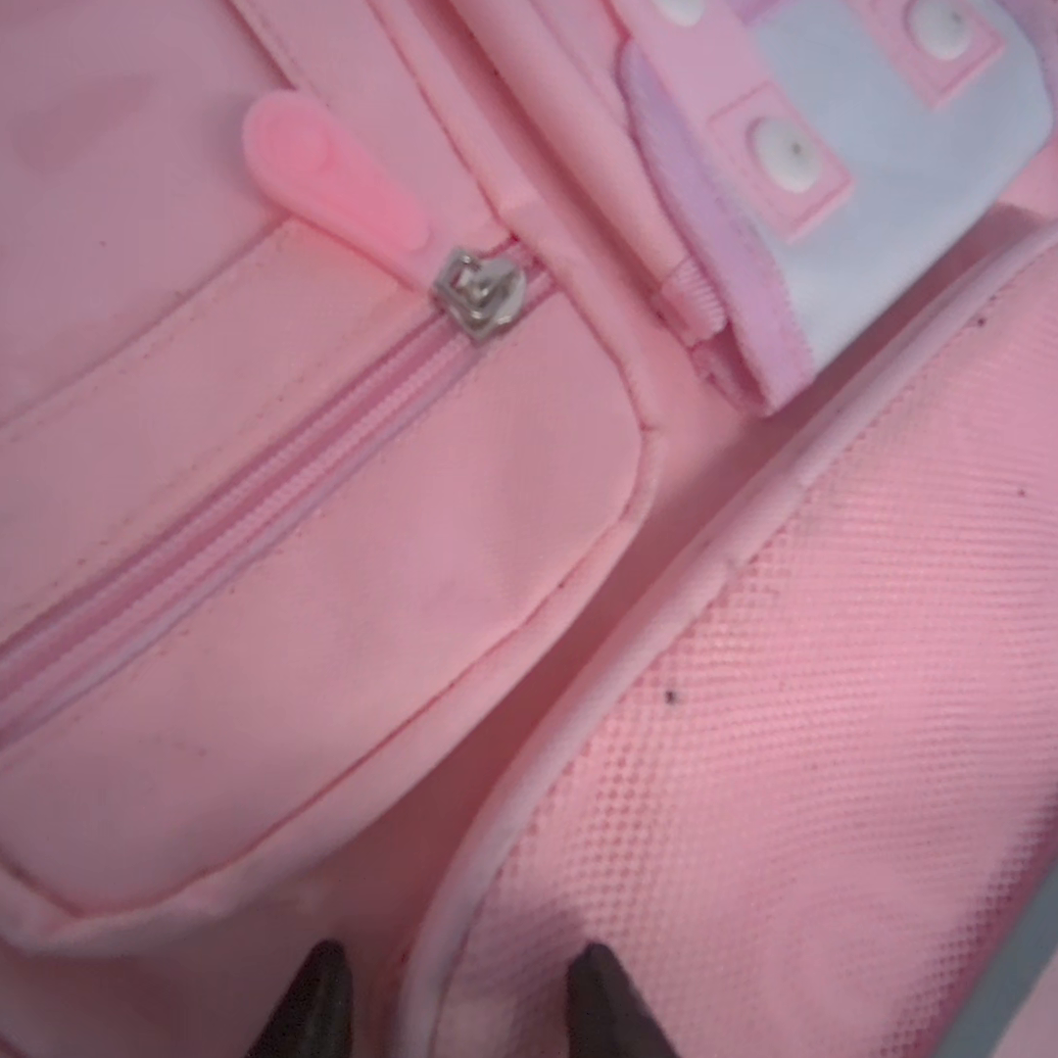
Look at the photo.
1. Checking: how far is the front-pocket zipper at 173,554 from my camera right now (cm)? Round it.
9 centimetres
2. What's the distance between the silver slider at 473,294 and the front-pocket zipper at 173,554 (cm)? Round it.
6 centimetres
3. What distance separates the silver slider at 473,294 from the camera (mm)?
102 millimetres
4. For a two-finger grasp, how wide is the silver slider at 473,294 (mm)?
14 millimetres
